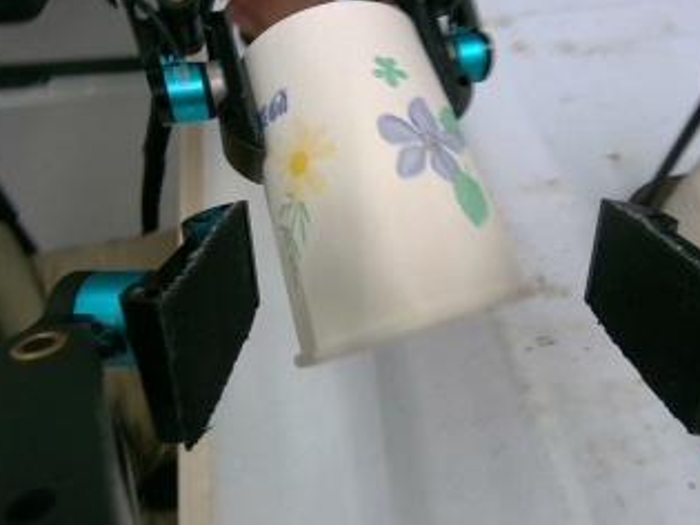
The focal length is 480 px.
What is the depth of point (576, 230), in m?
0.275
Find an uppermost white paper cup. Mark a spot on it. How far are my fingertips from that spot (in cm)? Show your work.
Where the fingertips would meet: pixel (421, 294), depth ~ 11.2 cm
Uppermost white paper cup: pixel (396, 254), depth ~ 11.0 cm
Ahead = object depth - fingertip depth = 11.0 - 11.2 = -0.2 cm
Right of the fingertips ~ -0.6 cm
Down from the fingertips ~ -0.9 cm
Distance = sqrt(ahead**2 + right**2 + down**2) = sqrt((-0.2)**2 + (-0.6)**2 + (-0.9)**2) = 1.1 cm
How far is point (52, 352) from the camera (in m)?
0.065
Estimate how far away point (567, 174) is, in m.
0.299
